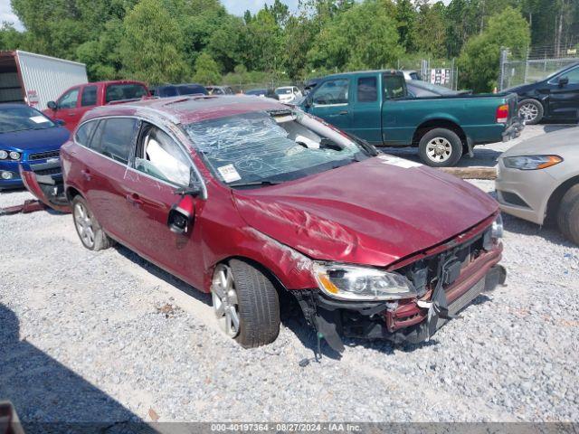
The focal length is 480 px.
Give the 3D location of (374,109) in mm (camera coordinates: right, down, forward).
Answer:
(1669, -2093, 9352)

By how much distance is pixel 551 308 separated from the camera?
12.4ft

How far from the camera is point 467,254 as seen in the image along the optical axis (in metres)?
3.39

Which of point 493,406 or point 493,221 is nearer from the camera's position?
point 493,406

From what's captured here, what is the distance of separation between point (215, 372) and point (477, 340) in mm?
1861

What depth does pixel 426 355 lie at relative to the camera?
3.31 metres

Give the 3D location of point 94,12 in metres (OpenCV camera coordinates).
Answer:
(-24.45, -25.70, 60.06)

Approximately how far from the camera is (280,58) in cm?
4812

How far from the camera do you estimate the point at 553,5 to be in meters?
59.5

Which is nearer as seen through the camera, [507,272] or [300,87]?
[507,272]

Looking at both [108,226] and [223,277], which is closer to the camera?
[223,277]

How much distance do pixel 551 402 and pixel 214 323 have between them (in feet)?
7.94

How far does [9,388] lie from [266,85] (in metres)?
42.0

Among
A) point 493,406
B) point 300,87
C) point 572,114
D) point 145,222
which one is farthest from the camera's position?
point 300,87

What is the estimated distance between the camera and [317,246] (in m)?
2.94

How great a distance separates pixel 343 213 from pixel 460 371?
128 centimetres

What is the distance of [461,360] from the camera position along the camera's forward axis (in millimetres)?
3229

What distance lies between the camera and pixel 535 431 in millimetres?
2609

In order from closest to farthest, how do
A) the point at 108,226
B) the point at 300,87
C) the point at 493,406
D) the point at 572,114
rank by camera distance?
the point at 493,406 < the point at 108,226 < the point at 572,114 < the point at 300,87

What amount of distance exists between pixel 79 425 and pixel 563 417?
281cm

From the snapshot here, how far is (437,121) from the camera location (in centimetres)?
894

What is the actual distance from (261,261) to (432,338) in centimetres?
140

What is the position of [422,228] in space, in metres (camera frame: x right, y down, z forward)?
(0.85, 0.07, 3.05)
